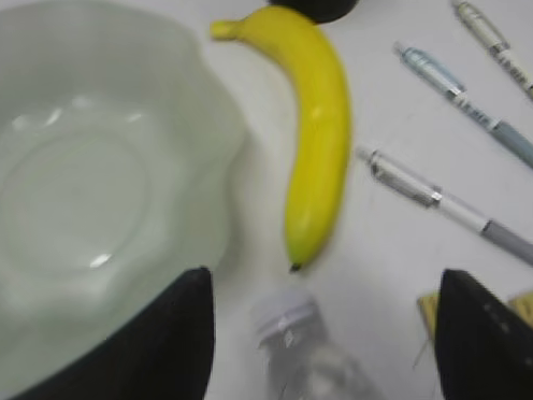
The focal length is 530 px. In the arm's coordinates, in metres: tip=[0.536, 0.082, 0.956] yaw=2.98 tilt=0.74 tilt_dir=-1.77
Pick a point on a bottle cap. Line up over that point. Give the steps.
Bottle cap: pixel (282, 314)
Going straight down, the gripper lands at: (307, 348)
Error right in the picture ≈ -0.013 m
Error up in the picture ≈ 0.016 m
Picture right, in the arm's axes = (cos(yaw), sin(yaw)) = (cos(2.98), sin(2.98)) = (-0.987, 0.161)
Picture up, in the arm's axes = (-sin(yaw), cos(yaw)) = (-0.161, -0.987)
Move = error right × picture right + error up × picture up = -0.013 × (-0.987, 0.161) + 0.016 × (-0.161, -0.987) = (0.010, -0.018) m
New position = tip + move = (0.536, 0.082) + (0.010, -0.018) = (0.546, 0.064) m
Distance to move = √(0.010² + (-0.018)²) = 0.021 m
Already lined up (within 0.02 m)? 0.021 ≥ 0.02, so no
